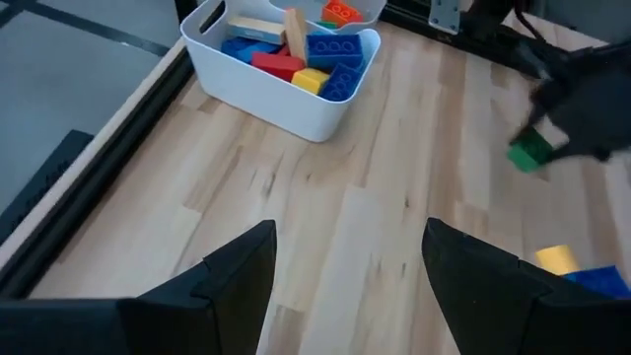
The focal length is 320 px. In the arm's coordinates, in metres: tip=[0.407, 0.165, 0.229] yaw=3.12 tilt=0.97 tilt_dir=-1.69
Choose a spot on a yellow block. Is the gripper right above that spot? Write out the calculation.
Yellow block: pixel (310, 78)
Going straight down, the gripper lands at: (299, 338)
Gap right in the image ≈ -0.005 m (as if seen from straight overhead; perspective puts the point's pixel right of the landing spot)
Gap up in the image ≈ 0.233 m
Image right, in the arm's axes = (cos(yaw), sin(yaw)) = (cos(3.12), sin(3.12)) = (-1.000, 0.022)
Image up, in the arm's axes = (-sin(yaw), cos(yaw)) = (-0.022, -1.000)
Move = gap right * image right + gap up * image up = -0.005 * (-1.000, 0.022) + 0.233 * (-0.022, -1.000) = (0.000, -0.233) m
Goal = tip + move = (0.407, 0.165) + (0.000, -0.233) = (0.407, -0.068) m
Length of the move = sqrt(0.000^2 + (-0.233)^2) = 0.233 m
Lined up (within 0.02 m)? 0.233 >= 0.02, so no
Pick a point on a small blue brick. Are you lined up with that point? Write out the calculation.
Small blue brick: pixel (338, 89)
Going straight down, the gripper lands at: (299, 338)
Gap right in the image ≈ 0.029 m
Gap up in the image ≈ 0.240 m
Image right, in the arm's axes = (cos(yaw), sin(yaw)) = (cos(3.12), sin(3.12)) = (-1.000, 0.022)
Image up, in the arm's axes = (-sin(yaw), cos(yaw)) = (-0.022, -1.000)
Move = gap right * image right + gap up * image up = 0.029 * (-1.000, 0.022) + 0.240 * (-0.022, -1.000) = (-0.034, -0.239) m
Goal = tip + move = (0.407, 0.165) + (-0.034, -0.239) = (0.373, -0.074) m
Length of the move = sqrt((-0.034)^2 + (-0.239)^2) = 0.241 m
Lined up (within 0.02 m)? 0.241 >= 0.02, so no
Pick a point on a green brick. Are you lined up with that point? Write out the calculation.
Green brick: pixel (528, 152)
Going straight down, the gripper lands at: (299, 338)
Gap right in the image ≈ 0.245 m
Gap up in the image ≈ 0.182 m
Image right, in the arm's axes = (cos(yaw), sin(yaw)) = (cos(3.12), sin(3.12)) = (-1.000, 0.022)
Image up, in the arm's axes = (-sin(yaw), cos(yaw)) = (-0.022, -1.000)
Move = gap right * image right + gap up * image up = 0.245 * (-1.000, 0.022) + 0.182 * (-0.022, -1.000) = (-0.249, -0.177) m
Goal = tip + move = (0.407, 0.165) + (-0.249, -0.177) = (0.158, -0.012) m
Length of the move = sqrt((-0.249)^2 + (-0.177)^2) = 0.305 m
Lined up (within 0.02 m)? 0.305 >= 0.02, so no
